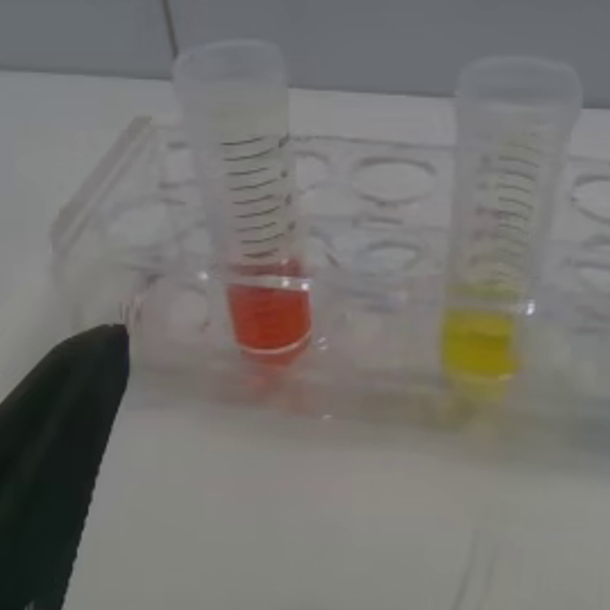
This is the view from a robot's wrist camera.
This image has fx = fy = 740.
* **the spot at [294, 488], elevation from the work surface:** 0 centimetres
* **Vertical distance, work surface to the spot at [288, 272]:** 6 centimetres
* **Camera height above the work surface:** 21 centimetres
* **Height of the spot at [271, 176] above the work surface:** 9 centimetres
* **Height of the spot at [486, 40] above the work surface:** 3 centimetres
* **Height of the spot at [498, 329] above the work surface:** 5 centimetres
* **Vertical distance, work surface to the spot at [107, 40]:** 2 centimetres
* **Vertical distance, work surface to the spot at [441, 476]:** 0 centimetres
